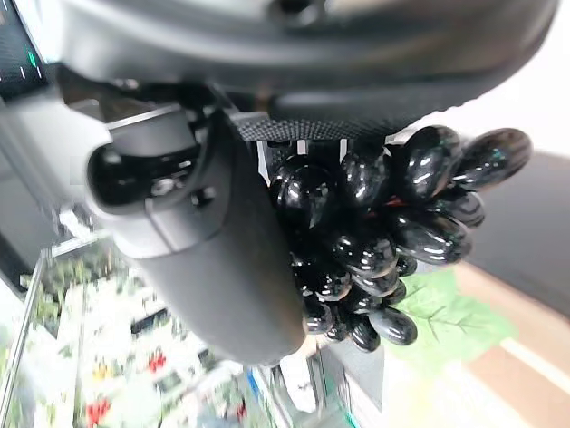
Input: Find the depth of pixel column 456, row 163. I need it in cm.
Output: 8.9 cm
Input: Determine whether pixel column 298, row 224 or pixel column 267, row 170 is closer to the camera.
Output: pixel column 298, row 224
Input: What is the distance between the camera and pixel column 273, row 278? I need it in cm.
Output: 7.1 cm
Input: Can you see whether pixel column 379, row 325 or pixel column 425, row 238 is farther from the camera?
Output: pixel column 379, row 325
Input: distance from pixel column 273, row 278 to pixel column 267, row 170? I need it in cm.
Output: 6.2 cm
Input: I want to know how far pixel column 476, row 179 is from the camera. I need it in cm.
Output: 9.4 cm
